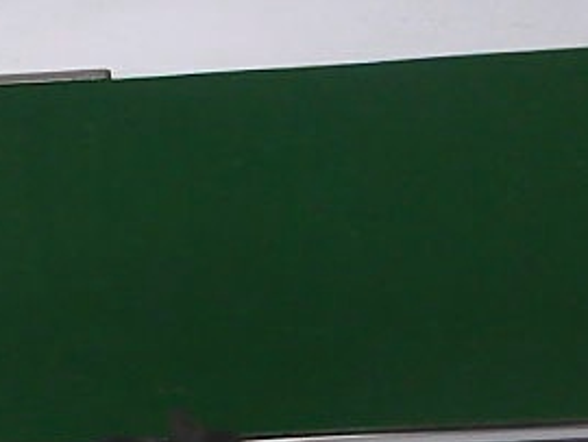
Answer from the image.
Prompt: How much is the distance from point (292, 109) to point (227, 86) (centimetres)?
Response: 2.6

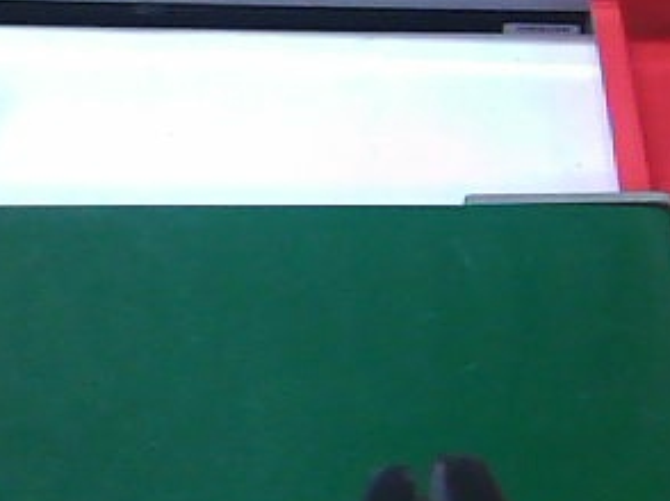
Prompt: How much is the distance from point (320, 315) to point (39, 1) (centimetres)?
Response: 28.8

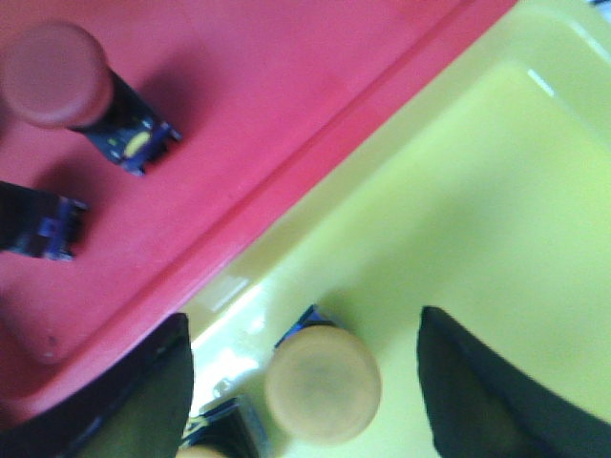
Prompt: How much is the distance from the yellow tray at pixel (477, 210) to the yellow button at pixel (322, 385) (centimetres)?
Response: 12.4

